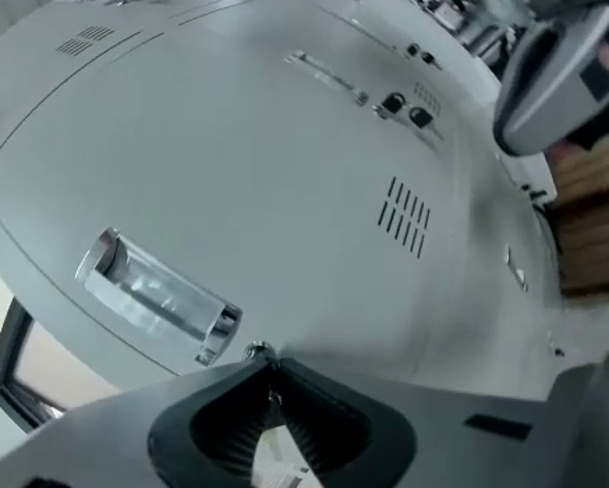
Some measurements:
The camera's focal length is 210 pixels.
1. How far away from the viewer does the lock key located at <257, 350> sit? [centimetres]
12.4 cm
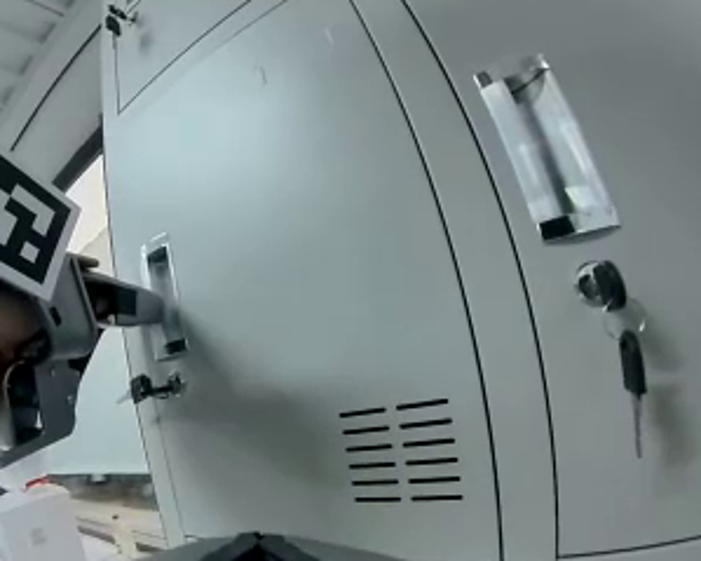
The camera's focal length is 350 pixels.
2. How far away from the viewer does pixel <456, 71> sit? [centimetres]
21.4 cm
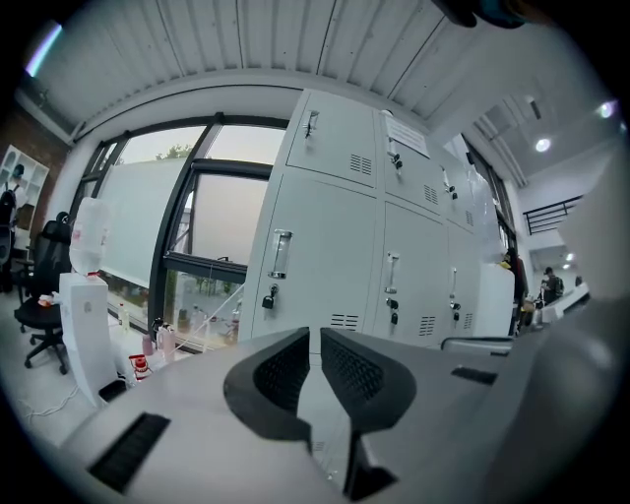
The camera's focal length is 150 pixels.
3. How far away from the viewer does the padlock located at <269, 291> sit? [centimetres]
31.3 cm
